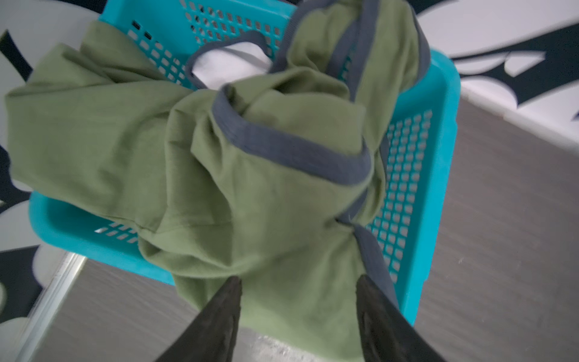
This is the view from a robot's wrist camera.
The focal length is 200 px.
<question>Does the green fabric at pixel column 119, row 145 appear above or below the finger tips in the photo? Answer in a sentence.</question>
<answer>The green fabric at pixel column 119, row 145 appears above the finger tips in the photo.</answer>
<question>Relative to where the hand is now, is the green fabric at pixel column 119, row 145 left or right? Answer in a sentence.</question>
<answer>In this image, the green fabric at pixel column 119, row 145 sits on the gripper's left.</answer>
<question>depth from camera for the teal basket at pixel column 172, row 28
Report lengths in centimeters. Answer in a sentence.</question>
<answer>The estimated depth of the teal basket from the camera is 24.5 cm.</answer>
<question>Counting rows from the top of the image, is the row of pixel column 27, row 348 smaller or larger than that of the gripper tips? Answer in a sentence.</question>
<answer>The row number is larger for pixel column 27, row 348.</answer>
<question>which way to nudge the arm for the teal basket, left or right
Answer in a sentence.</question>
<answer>From the hand's current position, the teal basket is to the left.</answer>
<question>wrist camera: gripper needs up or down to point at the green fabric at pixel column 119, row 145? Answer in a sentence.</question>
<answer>Seen from the hand camera, aiming at the green fabric at pixel column 119, row 145 calls for a shift up.</answer>
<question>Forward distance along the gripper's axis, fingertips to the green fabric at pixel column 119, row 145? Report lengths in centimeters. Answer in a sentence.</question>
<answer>Along the gripper's pointing direction, the green fabric at pixel column 119, row 145 lies ahead of the fingertips by 11.7 cm.</answer>
